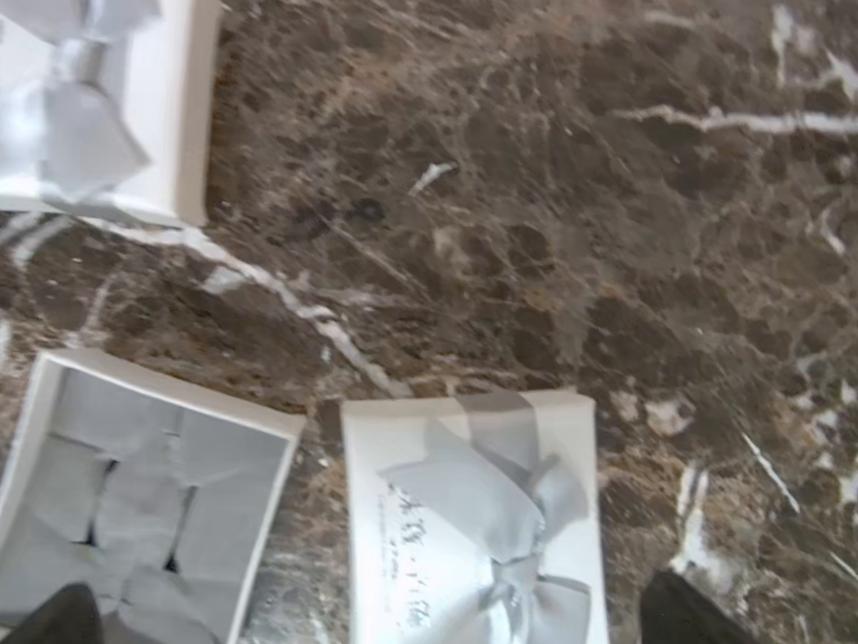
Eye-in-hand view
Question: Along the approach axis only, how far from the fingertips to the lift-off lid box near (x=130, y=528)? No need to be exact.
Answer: Around 2 in to go.

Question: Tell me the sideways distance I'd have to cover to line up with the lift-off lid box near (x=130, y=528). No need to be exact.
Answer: 3 in left, approximately.

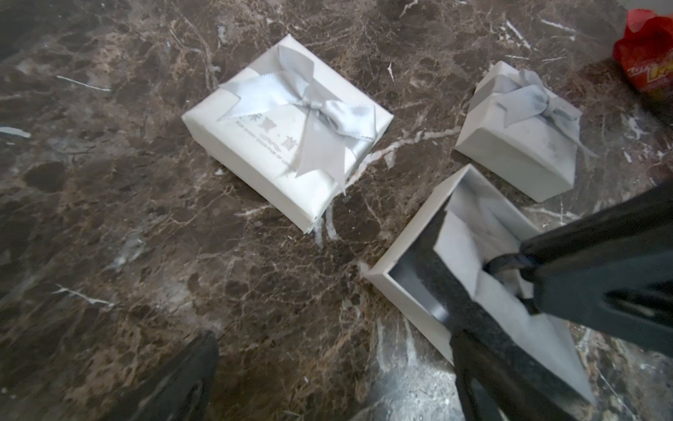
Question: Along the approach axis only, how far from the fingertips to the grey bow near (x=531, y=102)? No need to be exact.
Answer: Around 5 in to go.

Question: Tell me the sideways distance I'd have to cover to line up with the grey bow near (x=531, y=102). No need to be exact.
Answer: 6 in right, approximately.

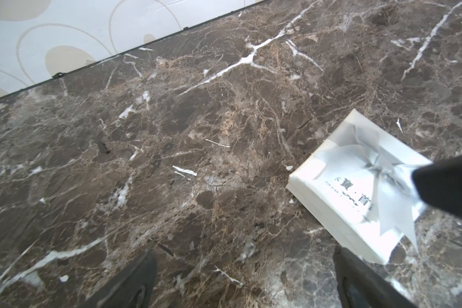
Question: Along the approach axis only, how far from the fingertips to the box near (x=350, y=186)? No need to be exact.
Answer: Around 2 in to go.

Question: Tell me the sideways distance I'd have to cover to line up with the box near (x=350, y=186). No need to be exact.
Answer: 3 in right, approximately.

